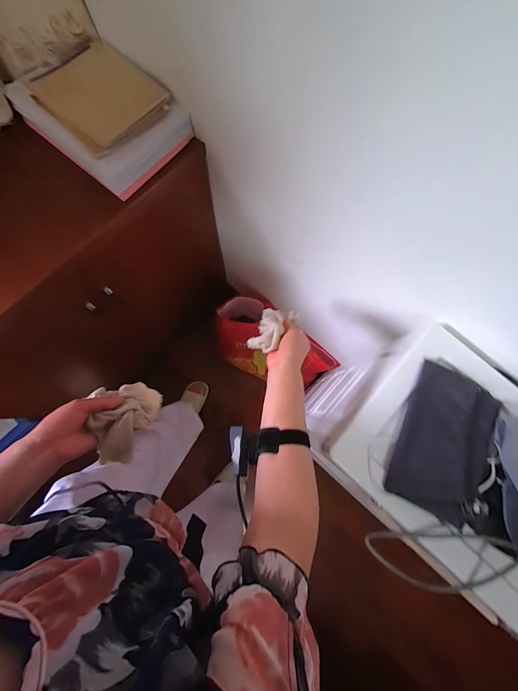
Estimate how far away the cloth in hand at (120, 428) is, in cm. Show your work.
Edge pixels: (124, 384), (124, 462)
True size ≈ 12.7 cm
Size in the image = 462 - 384 = 78 px
Focal length ≈ 290 px
Depth = focal length · true size / size in the image = 290 · 12.7 / 78 = 47.2 cm
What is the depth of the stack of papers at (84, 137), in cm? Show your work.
Edge pixels: (38, 71), (158, 170)
True size ≈ 32.0 cm
Size in the image = √((158 - 38)² + (170 - 71)²) = 156 px
Depth = focal length · true size / size in the image = 290 · 32.0 / 156 = 59.5 cm
